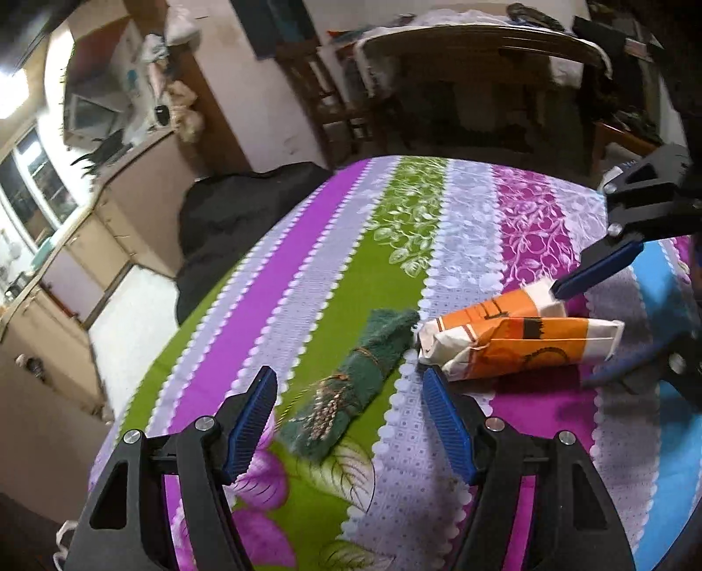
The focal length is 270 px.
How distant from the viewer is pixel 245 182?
3.328ft

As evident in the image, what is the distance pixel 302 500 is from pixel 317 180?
42.62 inches

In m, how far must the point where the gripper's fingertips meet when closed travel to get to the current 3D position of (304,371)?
0.035

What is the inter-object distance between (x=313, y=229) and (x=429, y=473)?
0.217m

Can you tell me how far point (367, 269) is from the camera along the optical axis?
0.619 ft

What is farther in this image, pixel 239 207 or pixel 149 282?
pixel 149 282

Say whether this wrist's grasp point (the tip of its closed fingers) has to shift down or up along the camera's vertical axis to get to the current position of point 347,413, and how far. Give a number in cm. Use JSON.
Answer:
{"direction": "down", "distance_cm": 2.1}

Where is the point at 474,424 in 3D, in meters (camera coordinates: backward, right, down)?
(-0.072, 0.039, 0.040)

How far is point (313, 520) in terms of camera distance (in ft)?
0.315

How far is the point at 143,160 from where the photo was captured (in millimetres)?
855

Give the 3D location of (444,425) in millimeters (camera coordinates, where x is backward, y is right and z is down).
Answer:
(-85, 33, 45)

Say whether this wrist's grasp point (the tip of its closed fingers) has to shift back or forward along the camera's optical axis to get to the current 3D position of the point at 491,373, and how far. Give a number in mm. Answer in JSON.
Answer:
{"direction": "back", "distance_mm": 19}

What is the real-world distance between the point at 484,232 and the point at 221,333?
0.702ft

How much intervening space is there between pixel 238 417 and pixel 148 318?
5.665 feet

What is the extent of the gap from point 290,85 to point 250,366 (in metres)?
1.626

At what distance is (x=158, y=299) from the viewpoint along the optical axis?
140.0 centimetres

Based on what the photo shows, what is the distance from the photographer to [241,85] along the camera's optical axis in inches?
35.92

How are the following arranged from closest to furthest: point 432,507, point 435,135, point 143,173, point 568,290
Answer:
1. point 432,507
2. point 568,290
3. point 143,173
4. point 435,135

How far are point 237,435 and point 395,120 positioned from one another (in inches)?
73.27

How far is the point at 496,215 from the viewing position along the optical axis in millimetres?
185

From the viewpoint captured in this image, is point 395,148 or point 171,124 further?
point 395,148

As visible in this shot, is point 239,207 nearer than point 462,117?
Yes

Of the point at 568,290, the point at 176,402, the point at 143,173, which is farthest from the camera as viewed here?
the point at 143,173

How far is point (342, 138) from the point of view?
5.252 feet

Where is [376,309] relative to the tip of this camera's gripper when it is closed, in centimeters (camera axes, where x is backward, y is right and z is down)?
(-3.1, 1.6, -2.8)

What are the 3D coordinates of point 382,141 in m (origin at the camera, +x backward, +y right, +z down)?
(-1.268, 0.173, -0.846)

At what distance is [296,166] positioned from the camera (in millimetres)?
1097
